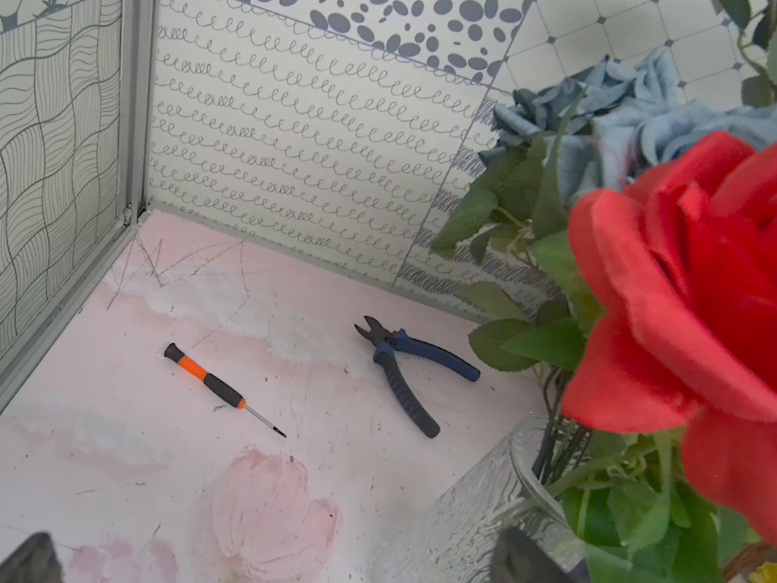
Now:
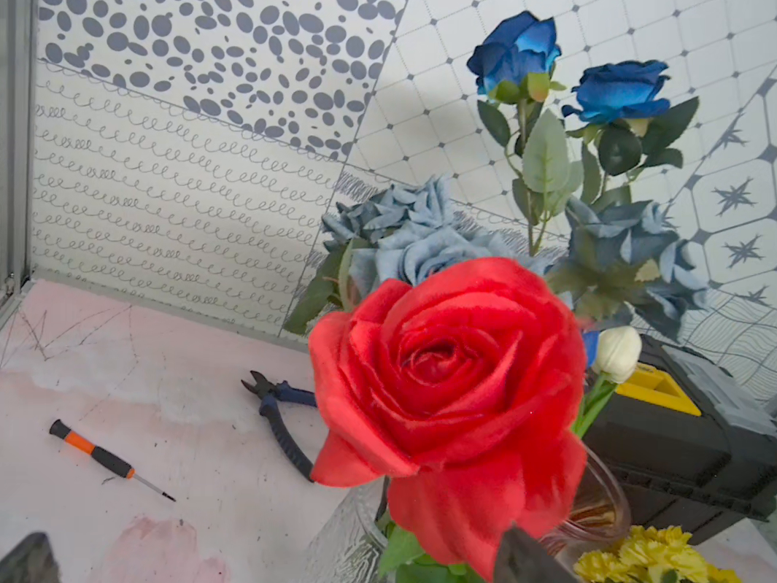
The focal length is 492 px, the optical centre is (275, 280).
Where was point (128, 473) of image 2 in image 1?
[239, 403]
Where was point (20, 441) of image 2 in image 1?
[136, 360]
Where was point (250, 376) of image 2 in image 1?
[364, 322]
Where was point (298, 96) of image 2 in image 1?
[442, 6]
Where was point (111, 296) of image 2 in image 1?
[223, 231]
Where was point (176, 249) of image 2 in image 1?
[291, 184]
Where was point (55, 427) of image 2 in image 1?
[170, 350]
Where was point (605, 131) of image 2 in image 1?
out of view
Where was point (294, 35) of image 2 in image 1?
out of view
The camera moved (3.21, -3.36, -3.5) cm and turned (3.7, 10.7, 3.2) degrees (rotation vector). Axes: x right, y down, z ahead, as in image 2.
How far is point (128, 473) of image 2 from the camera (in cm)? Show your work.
Match in image 1: (239, 403)
Lens distortion: small, but non-square pixels can throw off triangulation
Depth ≈ 48.7 cm
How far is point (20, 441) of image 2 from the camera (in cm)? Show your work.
Match in image 1: (136, 360)
Lens distortion: small, but non-square pixels can throw off triangulation
Depth ≈ 48.9 cm
